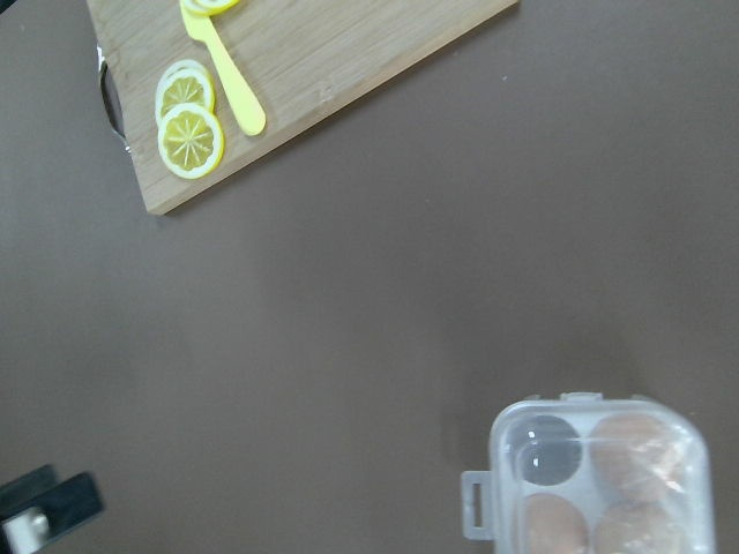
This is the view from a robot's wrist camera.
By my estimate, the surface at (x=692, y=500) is 26 cm from the camera.
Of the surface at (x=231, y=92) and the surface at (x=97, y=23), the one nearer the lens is the surface at (x=231, y=92).
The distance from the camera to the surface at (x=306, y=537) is 39 cm.
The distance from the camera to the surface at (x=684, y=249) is 30 cm.
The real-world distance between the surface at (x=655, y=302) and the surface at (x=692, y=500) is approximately 11 cm.
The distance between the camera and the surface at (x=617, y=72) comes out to 32 cm.
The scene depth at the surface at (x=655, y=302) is 31 cm.
